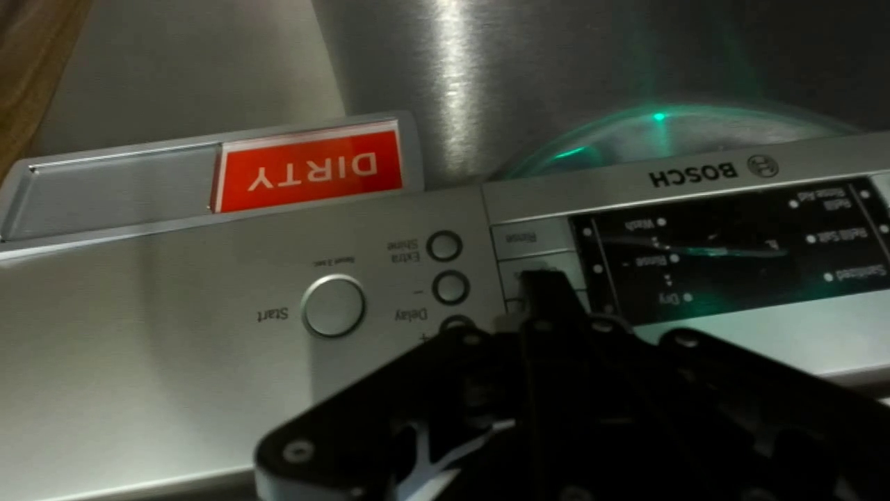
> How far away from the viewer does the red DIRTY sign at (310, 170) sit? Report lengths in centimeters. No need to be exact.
About 22 centimeters from the camera.
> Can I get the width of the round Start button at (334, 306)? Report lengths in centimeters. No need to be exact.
2 centimeters, roughly.
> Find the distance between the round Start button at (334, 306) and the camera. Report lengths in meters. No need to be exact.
It's 0.18 meters away.
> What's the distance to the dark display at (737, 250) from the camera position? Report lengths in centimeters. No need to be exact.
Looks like 19 centimeters.
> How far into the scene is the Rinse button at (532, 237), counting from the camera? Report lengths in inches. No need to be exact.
Looks like 7 inches.
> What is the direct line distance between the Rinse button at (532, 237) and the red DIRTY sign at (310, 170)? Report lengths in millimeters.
Somewhere around 99 millimeters.
